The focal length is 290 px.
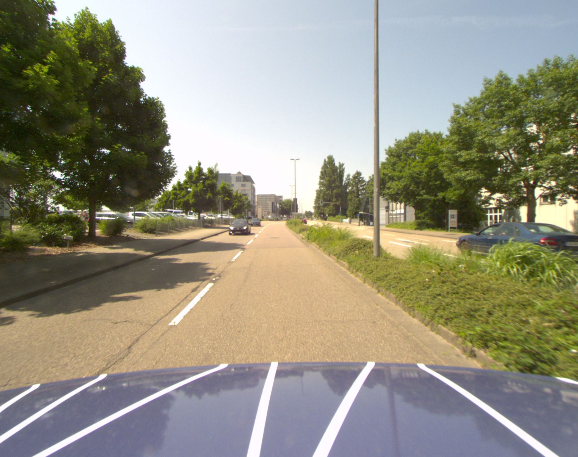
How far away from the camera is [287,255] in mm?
12040

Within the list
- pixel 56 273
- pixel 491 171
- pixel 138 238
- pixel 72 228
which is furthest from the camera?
pixel 491 171

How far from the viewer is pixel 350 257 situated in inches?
357

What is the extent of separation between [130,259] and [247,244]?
728 cm

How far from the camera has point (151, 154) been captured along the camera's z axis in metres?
13.6

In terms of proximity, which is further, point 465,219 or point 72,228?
point 465,219

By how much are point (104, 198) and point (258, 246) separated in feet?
26.8

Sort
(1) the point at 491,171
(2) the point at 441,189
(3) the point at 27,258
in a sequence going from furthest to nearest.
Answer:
(2) the point at 441,189 > (1) the point at 491,171 > (3) the point at 27,258

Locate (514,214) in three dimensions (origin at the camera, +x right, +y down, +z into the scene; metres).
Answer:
(28.62, -1.80, 37.97)

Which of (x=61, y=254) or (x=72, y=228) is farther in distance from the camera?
(x=72, y=228)

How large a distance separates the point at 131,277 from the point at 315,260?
19.7 feet

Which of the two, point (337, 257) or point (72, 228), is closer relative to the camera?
point (337, 257)

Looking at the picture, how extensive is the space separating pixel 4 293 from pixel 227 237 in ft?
55.3

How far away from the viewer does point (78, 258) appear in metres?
10.3

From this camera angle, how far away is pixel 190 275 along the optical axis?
833cm

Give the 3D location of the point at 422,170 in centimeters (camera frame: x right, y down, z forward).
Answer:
(1539, -676, 3385)

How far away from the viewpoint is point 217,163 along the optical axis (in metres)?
34.9

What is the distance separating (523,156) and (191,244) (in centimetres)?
2398

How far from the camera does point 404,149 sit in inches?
1895

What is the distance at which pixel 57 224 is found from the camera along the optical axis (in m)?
14.2

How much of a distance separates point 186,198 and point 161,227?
36.8 feet

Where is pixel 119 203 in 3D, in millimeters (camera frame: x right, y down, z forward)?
(-9468, -1396, 15361)

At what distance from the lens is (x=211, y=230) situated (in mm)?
29293
